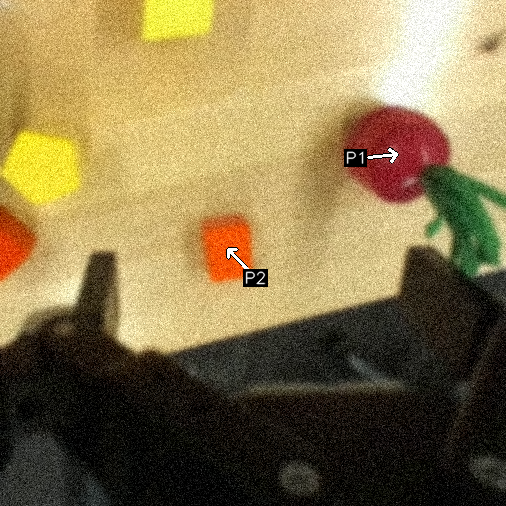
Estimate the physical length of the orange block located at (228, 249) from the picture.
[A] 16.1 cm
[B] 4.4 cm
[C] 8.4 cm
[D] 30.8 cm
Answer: [B] 4.4 cm
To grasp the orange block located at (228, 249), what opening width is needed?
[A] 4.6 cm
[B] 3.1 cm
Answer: [B] 3.1 cm
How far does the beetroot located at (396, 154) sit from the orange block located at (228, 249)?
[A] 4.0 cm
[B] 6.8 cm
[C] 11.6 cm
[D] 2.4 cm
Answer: [C] 11.6 cm
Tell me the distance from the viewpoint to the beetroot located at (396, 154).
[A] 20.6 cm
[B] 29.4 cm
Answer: [B] 29.4 cm
